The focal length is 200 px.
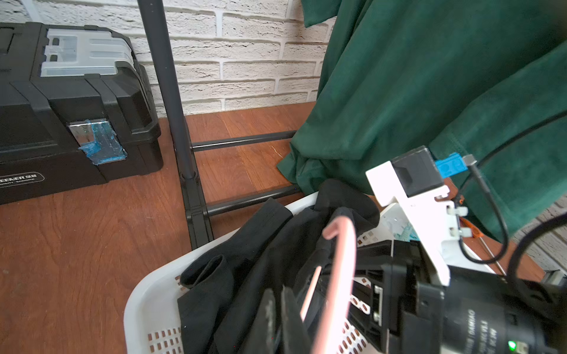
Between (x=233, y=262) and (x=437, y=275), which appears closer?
(x=437, y=275)

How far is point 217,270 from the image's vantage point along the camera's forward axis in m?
0.239

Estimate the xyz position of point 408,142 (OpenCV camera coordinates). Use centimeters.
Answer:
(18.0, -5.2, 27.7)

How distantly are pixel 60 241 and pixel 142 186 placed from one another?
137 mm

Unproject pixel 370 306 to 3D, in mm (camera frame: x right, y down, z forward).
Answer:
(78, 99, 170)

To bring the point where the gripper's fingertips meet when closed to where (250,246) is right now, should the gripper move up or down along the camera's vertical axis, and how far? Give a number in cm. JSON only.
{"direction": "down", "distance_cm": 2.9}

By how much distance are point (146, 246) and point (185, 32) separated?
1.357 feet

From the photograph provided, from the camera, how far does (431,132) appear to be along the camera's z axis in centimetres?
25.5

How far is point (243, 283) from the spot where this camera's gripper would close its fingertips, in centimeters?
17.9

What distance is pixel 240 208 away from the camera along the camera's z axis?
0.410 meters

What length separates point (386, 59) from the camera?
0.907 feet

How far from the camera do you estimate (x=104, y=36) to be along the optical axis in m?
0.324

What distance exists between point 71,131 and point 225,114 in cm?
33.9

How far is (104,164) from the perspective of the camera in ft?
1.104

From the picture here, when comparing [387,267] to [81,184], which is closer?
[387,267]

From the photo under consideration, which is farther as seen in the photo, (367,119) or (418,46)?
(367,119)

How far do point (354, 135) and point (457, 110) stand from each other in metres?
0.125

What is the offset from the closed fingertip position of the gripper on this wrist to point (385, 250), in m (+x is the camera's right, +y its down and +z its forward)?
(0.094, 0.006, 0.081)

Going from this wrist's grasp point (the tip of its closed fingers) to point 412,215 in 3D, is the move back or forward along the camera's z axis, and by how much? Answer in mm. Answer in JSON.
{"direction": "forward", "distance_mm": 56}

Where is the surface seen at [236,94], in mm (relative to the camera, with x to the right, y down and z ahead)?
(-126, -240, 581)

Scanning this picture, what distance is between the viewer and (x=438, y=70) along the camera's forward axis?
8.84 inches

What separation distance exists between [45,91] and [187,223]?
9.36 inches

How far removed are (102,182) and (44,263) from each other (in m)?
0.136

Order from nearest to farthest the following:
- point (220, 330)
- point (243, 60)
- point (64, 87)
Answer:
point (220, 330) < point (64, 87) < point (243, 60)

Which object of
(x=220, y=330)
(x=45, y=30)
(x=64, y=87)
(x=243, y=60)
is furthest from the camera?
(x=243, y=60)

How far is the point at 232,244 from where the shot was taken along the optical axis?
0.253 m

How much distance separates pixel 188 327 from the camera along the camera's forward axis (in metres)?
0.226
